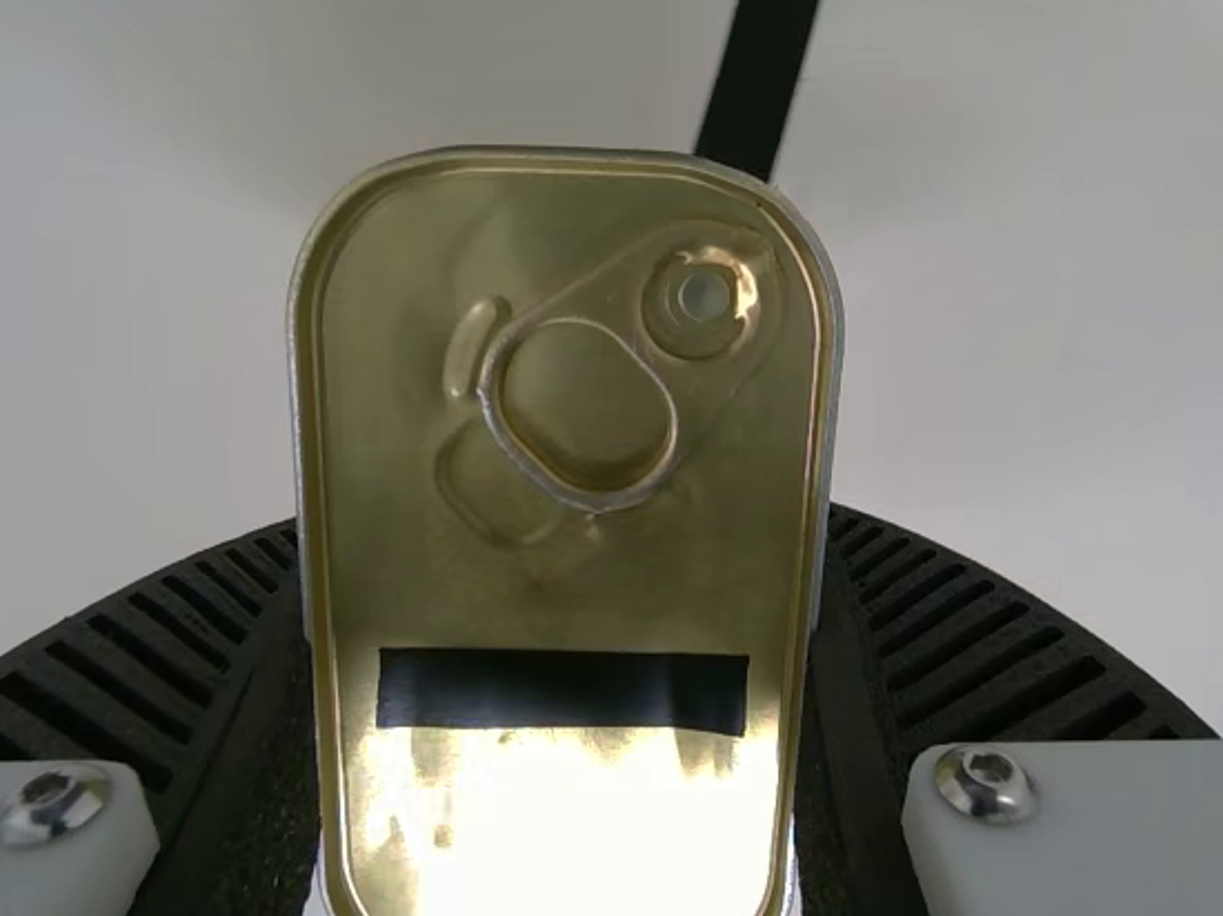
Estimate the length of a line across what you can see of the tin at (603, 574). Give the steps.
Actual span ≈ 5.3 cm
Opposite edges: (305, 574), (819, 574)
Span in the image = 819 − 305 = 514 px
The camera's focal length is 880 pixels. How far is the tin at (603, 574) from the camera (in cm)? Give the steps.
Depth = focal length × actual span ÷ span in the image = 880 × 5.3 ÷ 514 = 9.1 cm
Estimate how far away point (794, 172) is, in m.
0.21
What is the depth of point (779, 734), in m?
0.09
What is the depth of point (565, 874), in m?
0.10
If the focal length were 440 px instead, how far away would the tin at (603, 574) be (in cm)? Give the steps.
Depth = focal length × actual span ÷ span in the image = 440 × 5.3 ÷ 514 = 4.5 cm
